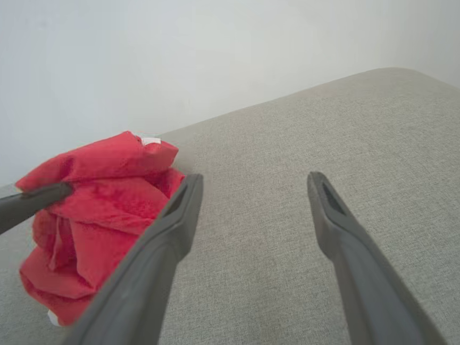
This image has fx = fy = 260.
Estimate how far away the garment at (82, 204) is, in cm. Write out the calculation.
Physical span: about 16.5 cm
Edge pixels: (23, 282), (135, 136)
Apparent span = sqrt((135 - 23)^2 + (282 - 136)^2) = 184 px
Depth = focal length * physical span / apparent span = 260 * 16.5 / 184 = 23.3 cm
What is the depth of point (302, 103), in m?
0.450
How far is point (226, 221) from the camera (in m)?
0.269
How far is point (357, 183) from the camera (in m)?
0.269
